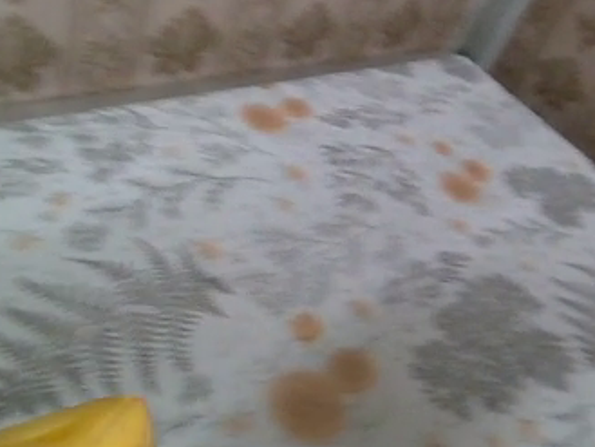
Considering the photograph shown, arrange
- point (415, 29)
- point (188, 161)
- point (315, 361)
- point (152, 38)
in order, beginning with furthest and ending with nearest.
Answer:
point (415, 29), point (152, 38), point (188, 161), point (315, 361)

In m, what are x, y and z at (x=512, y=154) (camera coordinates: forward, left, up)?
(0.690, -0.217, 0.069)

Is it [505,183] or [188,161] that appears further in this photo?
[505,183]

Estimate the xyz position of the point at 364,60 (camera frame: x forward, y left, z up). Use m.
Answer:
(0.749, -0.073, 0.176)

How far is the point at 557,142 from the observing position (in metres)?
0.744

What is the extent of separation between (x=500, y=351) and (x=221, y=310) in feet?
0.642

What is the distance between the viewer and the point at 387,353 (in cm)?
45.3

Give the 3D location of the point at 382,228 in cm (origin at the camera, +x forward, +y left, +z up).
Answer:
(54.1, -6.6, -0.4)

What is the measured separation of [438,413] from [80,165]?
282mm

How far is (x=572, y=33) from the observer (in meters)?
0.779

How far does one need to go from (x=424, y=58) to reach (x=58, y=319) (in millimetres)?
550

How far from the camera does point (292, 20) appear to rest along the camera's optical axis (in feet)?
2.142

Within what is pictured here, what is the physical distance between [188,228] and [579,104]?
53.5 cm

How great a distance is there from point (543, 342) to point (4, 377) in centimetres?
35.1

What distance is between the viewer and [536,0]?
803 millimetres

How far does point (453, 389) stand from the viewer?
1.472ft

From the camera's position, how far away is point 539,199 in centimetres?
64.4

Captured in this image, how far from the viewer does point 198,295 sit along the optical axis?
439mm

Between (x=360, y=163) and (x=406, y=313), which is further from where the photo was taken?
(x=360, y=163)

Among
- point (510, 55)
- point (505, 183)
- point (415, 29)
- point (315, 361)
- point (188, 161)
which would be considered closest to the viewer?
point (315, 361)

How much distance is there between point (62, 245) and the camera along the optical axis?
43.3cm

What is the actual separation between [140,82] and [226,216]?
17.0cm

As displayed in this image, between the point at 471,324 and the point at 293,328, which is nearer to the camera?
the point at 293,328
